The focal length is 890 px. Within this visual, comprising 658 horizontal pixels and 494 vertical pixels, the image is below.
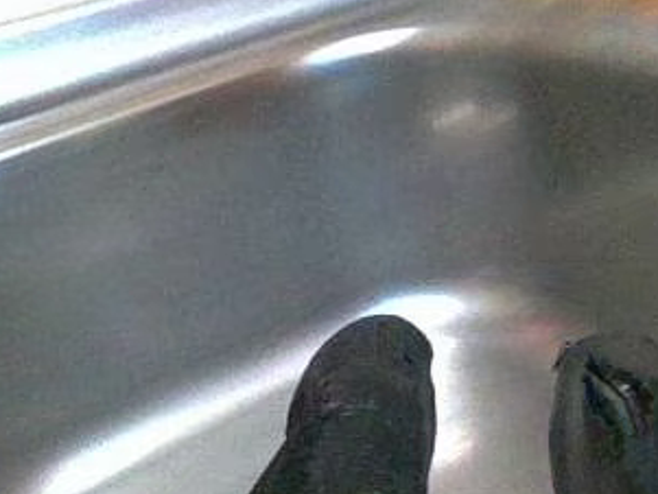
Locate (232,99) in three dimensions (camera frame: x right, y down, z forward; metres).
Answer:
(-0.040, -0.062, 0.383)

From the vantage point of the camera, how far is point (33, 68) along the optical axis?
39.7 cm

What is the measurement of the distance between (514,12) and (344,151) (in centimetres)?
10.2

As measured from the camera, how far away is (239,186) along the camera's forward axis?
0.394 m

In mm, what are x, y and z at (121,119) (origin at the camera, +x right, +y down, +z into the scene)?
(-82, -50, 365)

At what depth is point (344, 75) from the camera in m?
0.396

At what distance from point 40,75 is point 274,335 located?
0.153m

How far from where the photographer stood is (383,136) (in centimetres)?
40.7

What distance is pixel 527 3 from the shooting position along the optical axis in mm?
423

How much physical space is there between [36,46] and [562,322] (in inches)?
10.54

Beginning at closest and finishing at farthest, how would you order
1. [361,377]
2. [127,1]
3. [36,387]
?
[361,377]
[36,387]
[127,1]

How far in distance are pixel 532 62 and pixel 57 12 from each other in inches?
8.47

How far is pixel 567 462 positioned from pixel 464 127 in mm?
323

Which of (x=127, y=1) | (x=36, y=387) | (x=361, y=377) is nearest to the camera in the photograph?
(x=361, y=377)

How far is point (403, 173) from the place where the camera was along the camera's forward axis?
0.415 m

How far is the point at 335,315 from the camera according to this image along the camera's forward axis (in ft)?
1.429

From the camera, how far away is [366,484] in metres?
0.066

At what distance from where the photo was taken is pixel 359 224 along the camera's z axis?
0.424 meters

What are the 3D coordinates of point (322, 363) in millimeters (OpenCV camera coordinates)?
(-1, 12, 90)

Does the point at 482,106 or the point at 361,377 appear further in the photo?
the point at 482,106

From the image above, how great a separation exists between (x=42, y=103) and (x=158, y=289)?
93 mm

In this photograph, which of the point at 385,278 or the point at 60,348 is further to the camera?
the point at 385,278
